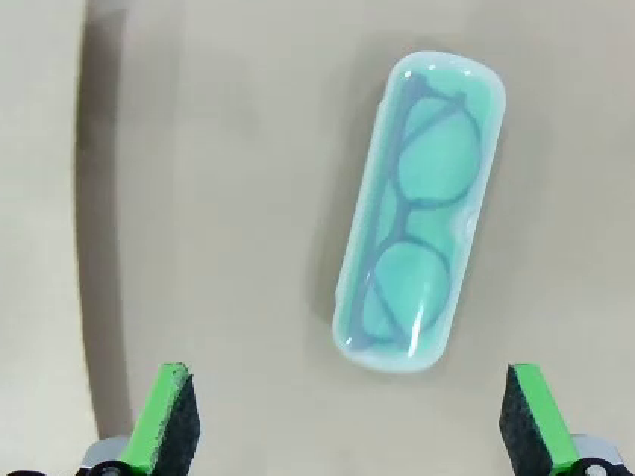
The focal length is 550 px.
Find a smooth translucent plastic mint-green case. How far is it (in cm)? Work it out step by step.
Position in the image: (443, 105)
Edge pixels: (381, 368), (453, 55)
Span in pixels = sqrt((453 - 381)^2 + (368 - 55)^2) = 321 px
Actual span ≈ 16.5 cm
Distance = focal length * actual span / span in pixels = 550 * 16.5 / 321 = 28.3 cm
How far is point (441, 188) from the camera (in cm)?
27.2
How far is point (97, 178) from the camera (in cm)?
27.6
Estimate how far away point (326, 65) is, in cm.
28.1
